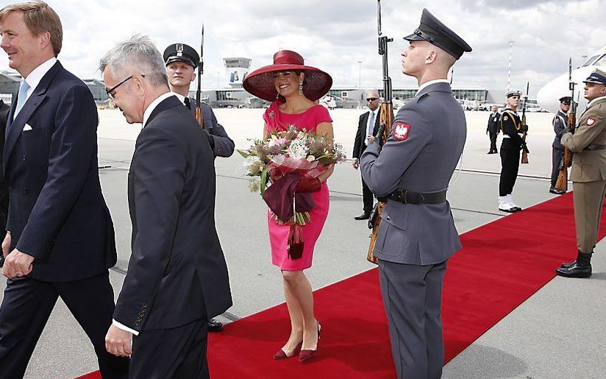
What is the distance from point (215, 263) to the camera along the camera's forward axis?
186 cm

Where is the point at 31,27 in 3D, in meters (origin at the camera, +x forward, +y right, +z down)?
(2.32, -1.27, -0.76)

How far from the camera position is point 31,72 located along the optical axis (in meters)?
2.36

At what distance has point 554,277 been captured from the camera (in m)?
4.89

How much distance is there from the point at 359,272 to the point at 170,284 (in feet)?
11.3

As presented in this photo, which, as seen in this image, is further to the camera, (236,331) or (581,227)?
(581,227)

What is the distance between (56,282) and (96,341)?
35 centimetres

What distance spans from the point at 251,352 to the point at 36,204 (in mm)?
1759

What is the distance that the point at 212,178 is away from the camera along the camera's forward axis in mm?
1820

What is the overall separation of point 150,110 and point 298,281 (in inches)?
66.8

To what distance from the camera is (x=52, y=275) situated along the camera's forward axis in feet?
7.46

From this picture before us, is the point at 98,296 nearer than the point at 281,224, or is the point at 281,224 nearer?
the point at 98,296

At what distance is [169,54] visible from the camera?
3.70 m

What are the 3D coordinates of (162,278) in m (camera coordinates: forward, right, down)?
(1.76, -0.49, 0.31)

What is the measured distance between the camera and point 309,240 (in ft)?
10.6

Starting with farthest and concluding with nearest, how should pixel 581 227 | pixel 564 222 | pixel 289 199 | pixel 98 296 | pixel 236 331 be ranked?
pixel 564 222
pixel 581 227
pixel 236 331
pixel 289 199
pixel 98 296

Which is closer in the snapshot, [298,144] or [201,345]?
[201,345]

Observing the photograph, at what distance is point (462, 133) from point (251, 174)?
128cm

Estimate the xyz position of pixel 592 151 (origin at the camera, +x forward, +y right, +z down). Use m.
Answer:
(4.84, 2.84, -0.38)

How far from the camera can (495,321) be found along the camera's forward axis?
3.86 metres

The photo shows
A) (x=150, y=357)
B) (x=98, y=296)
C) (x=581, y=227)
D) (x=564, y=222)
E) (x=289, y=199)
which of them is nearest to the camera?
(x=150, y=357)

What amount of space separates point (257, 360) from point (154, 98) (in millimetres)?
2005

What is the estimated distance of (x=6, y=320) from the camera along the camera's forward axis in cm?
228
